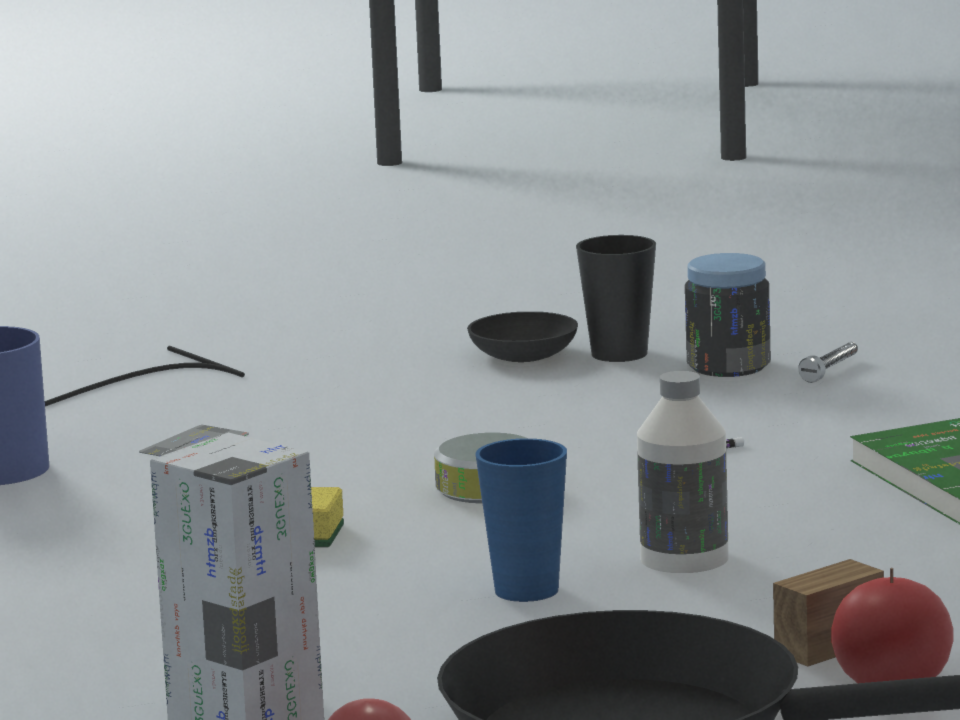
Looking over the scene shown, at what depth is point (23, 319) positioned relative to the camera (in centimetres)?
356.3

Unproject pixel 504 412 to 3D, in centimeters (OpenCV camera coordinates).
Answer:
(2.1, 4.5, 320.9)

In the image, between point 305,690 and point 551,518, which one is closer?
point 305,690

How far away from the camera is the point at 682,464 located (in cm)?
277.2

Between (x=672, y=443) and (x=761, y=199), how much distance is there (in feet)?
3.81

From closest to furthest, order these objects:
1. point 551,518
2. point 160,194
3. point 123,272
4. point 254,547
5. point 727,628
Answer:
point 254,547
point 727,628
point 551,518
point 123,272
point 160,194

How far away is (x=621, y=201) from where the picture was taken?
3.92 meters

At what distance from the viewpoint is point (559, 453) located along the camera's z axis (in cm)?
275.4

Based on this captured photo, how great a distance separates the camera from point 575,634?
2585mm

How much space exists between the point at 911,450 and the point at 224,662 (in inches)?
30.72

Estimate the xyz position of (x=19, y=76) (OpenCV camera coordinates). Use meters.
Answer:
(-0.576, -0.355, 4.669)

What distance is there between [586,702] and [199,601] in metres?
0.29

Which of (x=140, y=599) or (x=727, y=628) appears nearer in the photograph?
(x=727, y=628)

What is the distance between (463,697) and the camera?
250.3 centimetres

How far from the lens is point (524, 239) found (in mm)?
3779

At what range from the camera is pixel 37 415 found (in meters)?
3.08

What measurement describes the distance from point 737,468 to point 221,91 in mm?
1641
